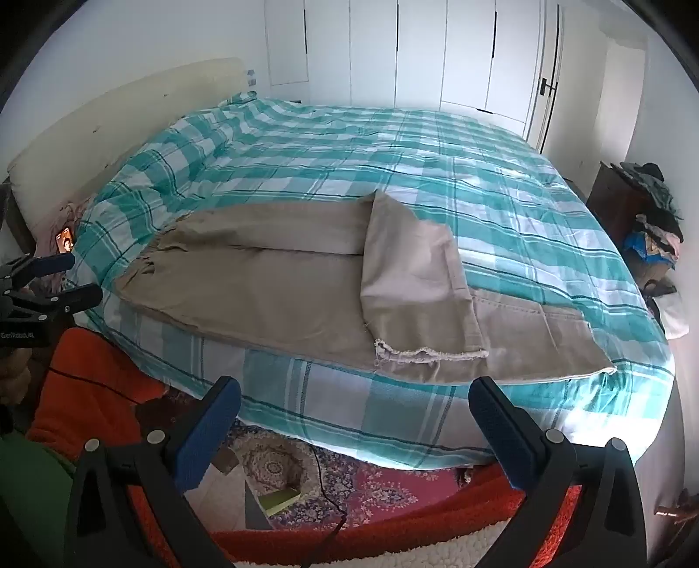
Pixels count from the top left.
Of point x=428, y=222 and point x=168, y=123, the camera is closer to point x=428, y=222.
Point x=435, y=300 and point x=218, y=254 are 41.0 centimeters apart.
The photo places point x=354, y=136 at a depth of 95.5 centimeters.
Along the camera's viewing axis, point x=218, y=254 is 48.1 centimeters out.
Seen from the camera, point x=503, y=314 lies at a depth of 37.5 centimeters.
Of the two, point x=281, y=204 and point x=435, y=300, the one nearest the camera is point x=435, y=300.
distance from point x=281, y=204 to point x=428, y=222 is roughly 35.8 centimeters
